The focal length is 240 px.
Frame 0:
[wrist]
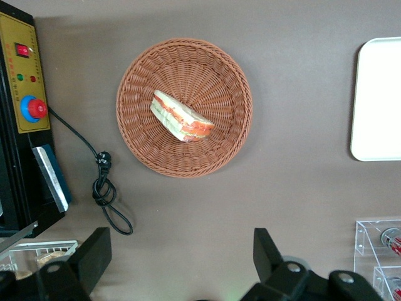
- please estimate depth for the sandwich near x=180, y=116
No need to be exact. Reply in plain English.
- It's roughly 18 in from the lens.
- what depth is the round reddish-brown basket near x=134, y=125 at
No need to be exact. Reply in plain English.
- It's roughly 22 in from the lens.
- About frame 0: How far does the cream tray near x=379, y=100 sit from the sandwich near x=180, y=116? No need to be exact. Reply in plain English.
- That's roughly 17 in.
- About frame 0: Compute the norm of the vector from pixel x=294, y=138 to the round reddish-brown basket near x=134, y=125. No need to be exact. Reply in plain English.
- Looks like 15 in.
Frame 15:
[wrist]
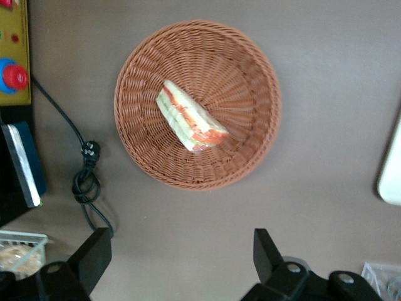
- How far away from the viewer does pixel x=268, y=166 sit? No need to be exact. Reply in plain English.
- Close to 20 in.
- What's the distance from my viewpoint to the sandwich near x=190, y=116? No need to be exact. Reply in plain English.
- Maybe 15 in.
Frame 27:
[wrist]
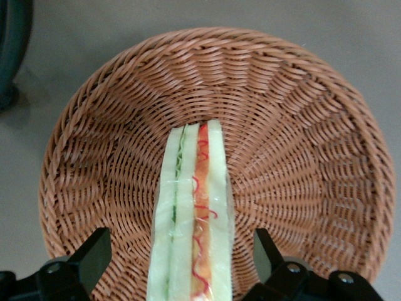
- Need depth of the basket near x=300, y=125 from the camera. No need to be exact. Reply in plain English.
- I'd estimate 9 in.
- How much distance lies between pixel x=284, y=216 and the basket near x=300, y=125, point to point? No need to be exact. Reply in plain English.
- They're about 3 in apart.
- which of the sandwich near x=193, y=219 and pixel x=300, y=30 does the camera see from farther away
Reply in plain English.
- Pixel x=300, y=30 is further away.
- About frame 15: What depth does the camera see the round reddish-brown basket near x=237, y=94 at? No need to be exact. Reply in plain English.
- Maybe 18 in.
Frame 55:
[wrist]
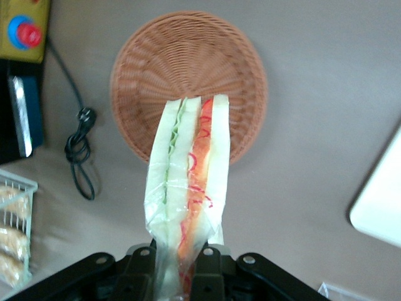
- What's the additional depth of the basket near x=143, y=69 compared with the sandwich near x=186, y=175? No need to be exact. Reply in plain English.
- My estimate is 13 in.
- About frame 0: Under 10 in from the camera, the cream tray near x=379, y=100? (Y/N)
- N
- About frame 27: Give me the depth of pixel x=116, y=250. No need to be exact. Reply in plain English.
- 10 in from the camera.
